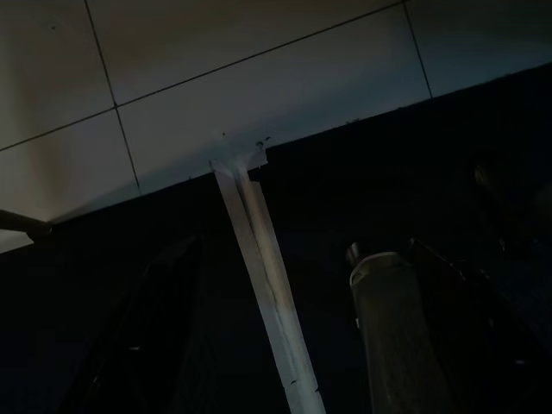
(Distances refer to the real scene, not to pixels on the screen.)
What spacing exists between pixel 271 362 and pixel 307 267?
7.39 inches

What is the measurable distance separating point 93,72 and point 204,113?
24.5 cm

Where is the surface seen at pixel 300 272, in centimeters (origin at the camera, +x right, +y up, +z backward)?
(3.8, -11.5, -62.0)

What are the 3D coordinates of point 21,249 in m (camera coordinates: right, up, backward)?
(-0.516, -0.083, -0.695)

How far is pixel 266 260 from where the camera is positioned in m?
0.63

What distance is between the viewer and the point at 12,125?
0.70m

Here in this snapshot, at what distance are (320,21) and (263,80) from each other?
14.1 centimetres

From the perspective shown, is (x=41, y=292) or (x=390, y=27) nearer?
(x=390, y=27)

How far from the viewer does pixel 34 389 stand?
0.70 meters

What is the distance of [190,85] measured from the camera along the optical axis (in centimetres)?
64.8

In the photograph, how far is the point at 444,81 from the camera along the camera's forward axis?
1.893 ft

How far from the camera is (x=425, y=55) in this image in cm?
58.2

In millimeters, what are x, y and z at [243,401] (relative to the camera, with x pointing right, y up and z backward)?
(-65, -358, -644)

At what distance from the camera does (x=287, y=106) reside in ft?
2.03

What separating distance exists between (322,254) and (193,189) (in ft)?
0.86

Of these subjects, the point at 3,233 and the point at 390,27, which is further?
the point at 3,233

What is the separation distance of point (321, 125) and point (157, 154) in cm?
31.0

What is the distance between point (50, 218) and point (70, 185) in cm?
7.7

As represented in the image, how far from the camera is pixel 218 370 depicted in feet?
2.12

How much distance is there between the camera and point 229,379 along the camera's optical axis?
646 millimetres
